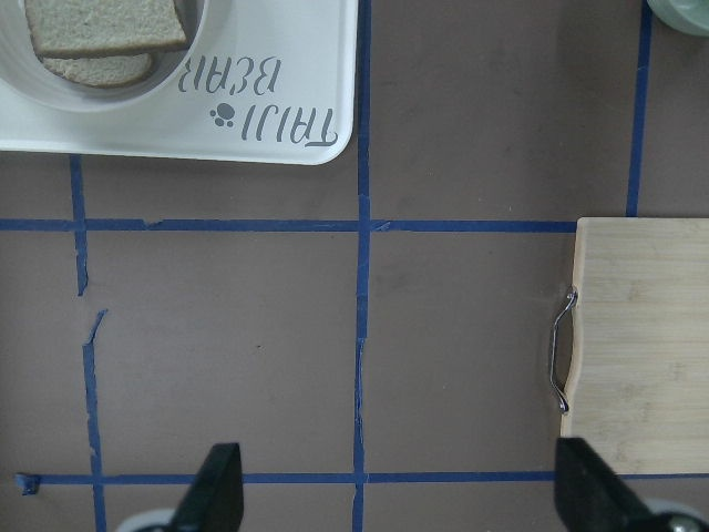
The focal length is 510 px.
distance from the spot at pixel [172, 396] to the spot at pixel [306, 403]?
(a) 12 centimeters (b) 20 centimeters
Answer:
a
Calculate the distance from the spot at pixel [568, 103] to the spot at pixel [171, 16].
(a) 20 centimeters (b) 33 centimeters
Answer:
b
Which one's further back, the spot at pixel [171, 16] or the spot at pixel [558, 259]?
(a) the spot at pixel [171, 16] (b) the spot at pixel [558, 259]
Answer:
b
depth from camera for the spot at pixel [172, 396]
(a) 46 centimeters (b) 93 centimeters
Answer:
a
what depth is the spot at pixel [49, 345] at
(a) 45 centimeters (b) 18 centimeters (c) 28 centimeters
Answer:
a
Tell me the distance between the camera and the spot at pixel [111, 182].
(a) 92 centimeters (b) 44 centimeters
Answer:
b
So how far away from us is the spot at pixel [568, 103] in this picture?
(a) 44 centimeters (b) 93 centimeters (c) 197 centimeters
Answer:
a
